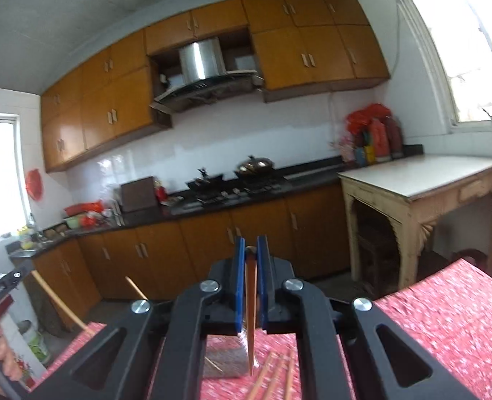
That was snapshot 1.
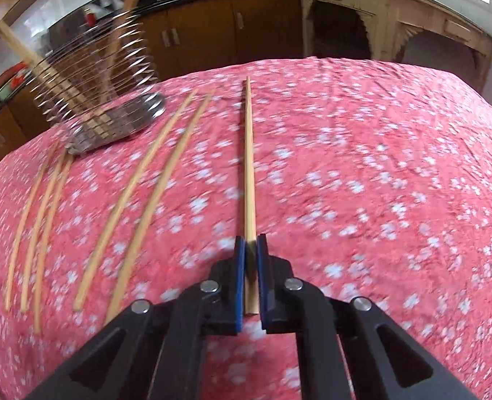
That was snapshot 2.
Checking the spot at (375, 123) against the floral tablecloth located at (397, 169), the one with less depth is the floral tablecloth located at (397, 169).
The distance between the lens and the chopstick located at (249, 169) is 0.16 m.
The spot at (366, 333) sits 0.05 m from the camera.
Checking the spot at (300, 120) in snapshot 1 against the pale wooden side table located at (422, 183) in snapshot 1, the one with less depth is the pale wooden side table located at (422, 183) in snapshot 1.
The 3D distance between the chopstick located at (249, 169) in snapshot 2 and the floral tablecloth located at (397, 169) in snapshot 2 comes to 0.12 m.
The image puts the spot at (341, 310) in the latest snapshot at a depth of 0.06 m.
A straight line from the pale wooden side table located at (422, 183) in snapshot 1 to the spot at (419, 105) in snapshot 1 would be 1.02 m long.
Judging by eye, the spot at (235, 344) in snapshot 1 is 0.43 m from the camera.
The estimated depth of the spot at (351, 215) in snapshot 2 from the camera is 0.13 m.
